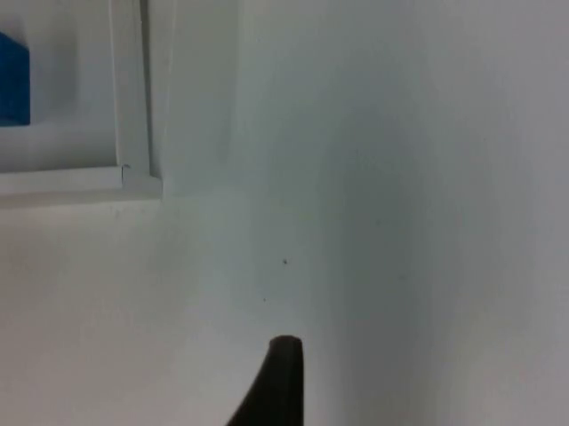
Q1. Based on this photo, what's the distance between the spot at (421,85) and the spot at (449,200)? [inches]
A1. 3.1in.

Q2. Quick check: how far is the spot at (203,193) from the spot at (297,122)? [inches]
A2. 3.1in.

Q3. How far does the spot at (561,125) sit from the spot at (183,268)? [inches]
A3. 10.2in.

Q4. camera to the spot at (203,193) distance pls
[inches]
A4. 14.1in.

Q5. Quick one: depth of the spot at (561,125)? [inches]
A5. 13.7in.

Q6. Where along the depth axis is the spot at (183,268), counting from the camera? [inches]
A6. 13.8in.

